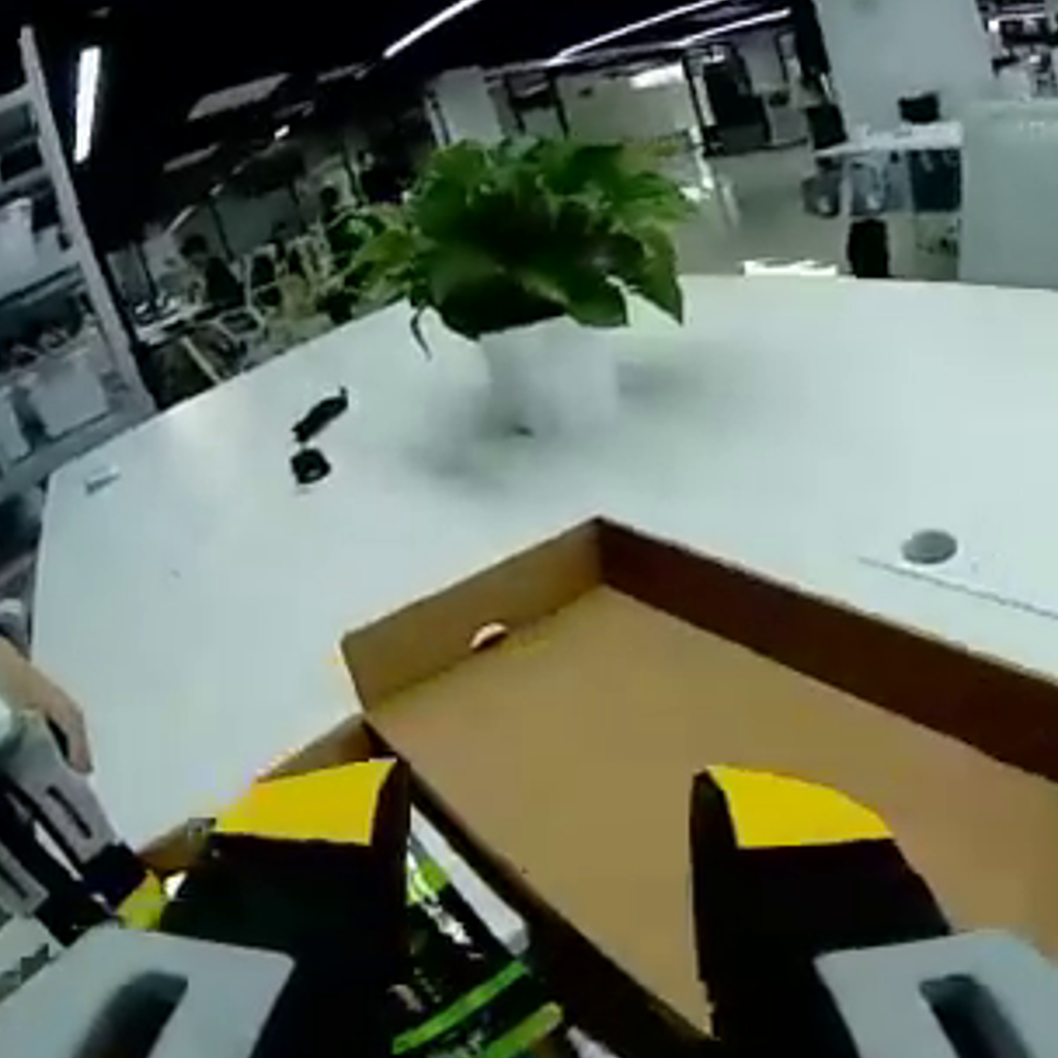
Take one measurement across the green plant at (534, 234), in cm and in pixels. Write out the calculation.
Physical size ≈ 33.7 cm
Opposite edges: (358, 250), (677, 222)
Size in the image = √((677 − 358)² + (250 − 222)²) = 320 px
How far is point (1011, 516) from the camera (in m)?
0.434
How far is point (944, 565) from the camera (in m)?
0.417
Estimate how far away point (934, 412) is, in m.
0.601
